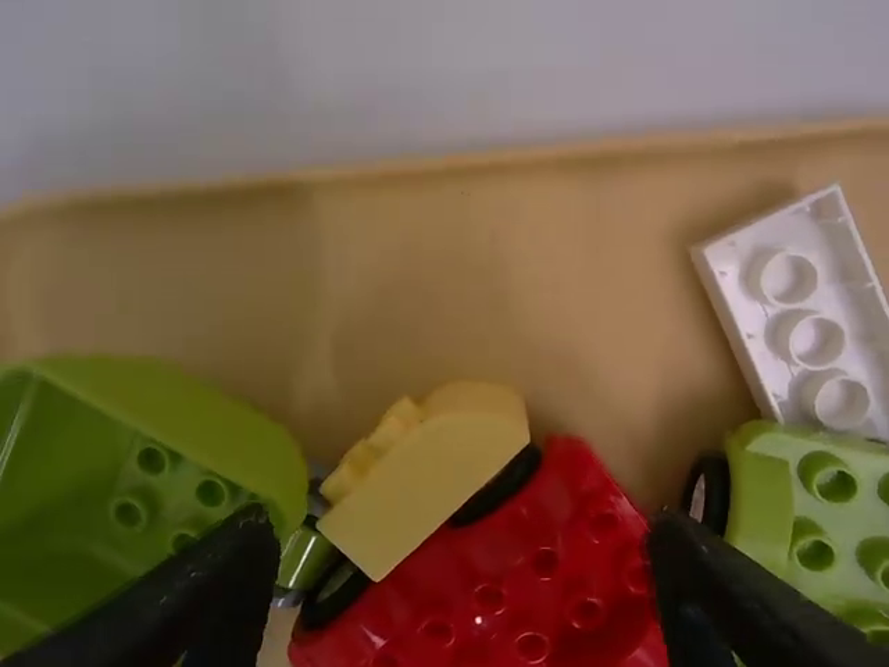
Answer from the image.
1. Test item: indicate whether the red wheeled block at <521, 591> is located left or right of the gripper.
right
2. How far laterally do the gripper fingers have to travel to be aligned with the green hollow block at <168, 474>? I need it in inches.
left 2.5 inches
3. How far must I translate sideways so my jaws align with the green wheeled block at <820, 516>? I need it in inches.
right 3.0 inches
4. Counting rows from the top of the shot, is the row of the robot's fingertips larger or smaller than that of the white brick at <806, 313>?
larger
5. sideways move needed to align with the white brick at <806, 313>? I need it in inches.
right 3.1 inches
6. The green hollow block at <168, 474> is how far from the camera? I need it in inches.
4.7 inches
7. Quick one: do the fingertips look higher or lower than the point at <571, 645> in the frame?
higher
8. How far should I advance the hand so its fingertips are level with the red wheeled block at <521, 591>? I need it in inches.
0.6 inches
